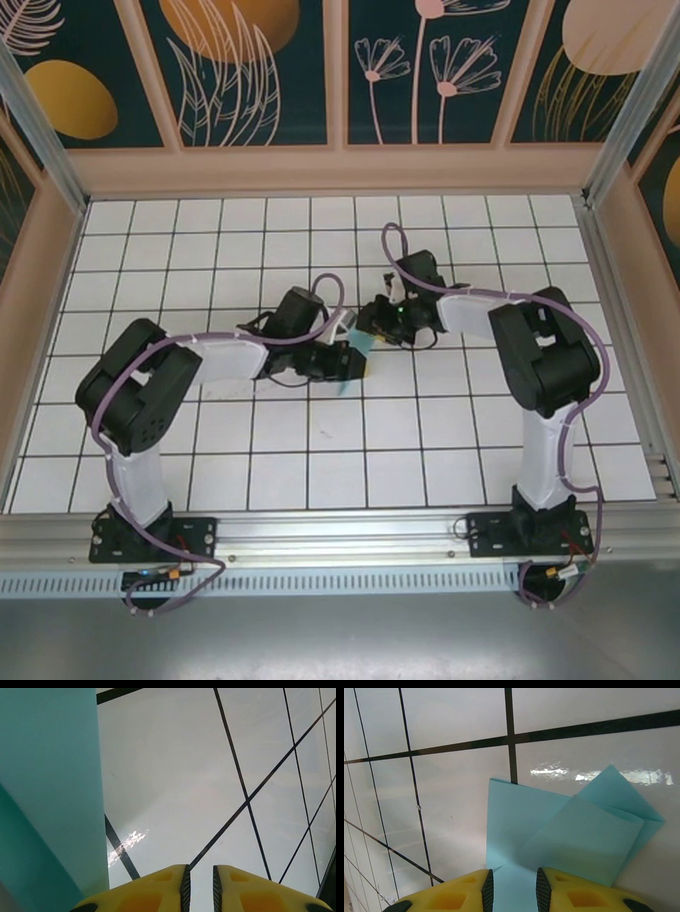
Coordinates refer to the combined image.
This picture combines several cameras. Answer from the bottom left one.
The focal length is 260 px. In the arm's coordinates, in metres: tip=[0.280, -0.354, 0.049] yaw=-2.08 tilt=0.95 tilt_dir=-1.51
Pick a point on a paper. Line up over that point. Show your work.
Paper: at (45, 756)
Where the gripper would land: (137, 855)
Error right in the image ~ -0.039 m
Error up in the image ~ 0.043 m
Image right, in the arm's axes = (cos(yaw), sin(yaw)) = (cos(-2.08), sin(-2.08)) = (-0.487, -0.873)
Image up, in the arm's axes = (-sin(yaw), cos(yaw)) = (0.873, -0.487)
Move = error right * image right + error up * image up = -0.039 * (-0.487, -0.873) + 0.043 * (0.873, -0.487) = (0.057, 0.013) m
Goal = tip + move = (0.280, -0.354) + (0.057, 0.013) = (0.337, -0.341) m
Length of the move = sqrt(0.057**2 + 0.013**2) = 0.058 m
Already lined up (within 0.02 m)? 0.058 >= 0.02, so no
